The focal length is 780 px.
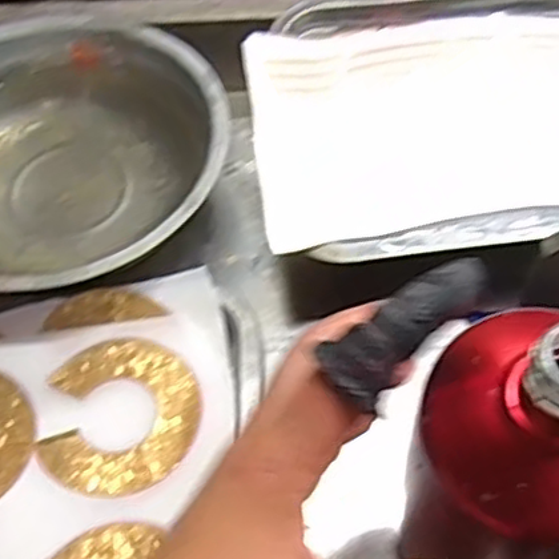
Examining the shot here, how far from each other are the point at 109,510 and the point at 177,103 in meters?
0.262

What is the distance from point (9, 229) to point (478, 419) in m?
0.350

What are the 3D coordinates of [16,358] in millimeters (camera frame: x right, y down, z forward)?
(-139, 43, 437)

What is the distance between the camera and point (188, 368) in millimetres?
427

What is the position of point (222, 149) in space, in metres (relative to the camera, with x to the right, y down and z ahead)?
(-0.031, -0.073, 0.456)

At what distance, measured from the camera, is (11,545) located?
38.8 centimetres

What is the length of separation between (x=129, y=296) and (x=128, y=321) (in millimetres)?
14

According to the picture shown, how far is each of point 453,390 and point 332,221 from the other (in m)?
0.206

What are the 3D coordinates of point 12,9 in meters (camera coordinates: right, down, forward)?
(-0.176, -0.180, 0.560)

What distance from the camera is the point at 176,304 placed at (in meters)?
0.443

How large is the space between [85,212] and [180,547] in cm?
31.4

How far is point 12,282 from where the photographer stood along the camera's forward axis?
411mm

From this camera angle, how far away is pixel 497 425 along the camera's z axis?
0.224 m

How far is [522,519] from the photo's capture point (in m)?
0.217

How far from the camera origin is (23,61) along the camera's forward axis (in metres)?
0.523

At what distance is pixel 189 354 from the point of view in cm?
43.1

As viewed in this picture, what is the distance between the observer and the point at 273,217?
423 millimetres

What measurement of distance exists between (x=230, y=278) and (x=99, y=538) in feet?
0.545
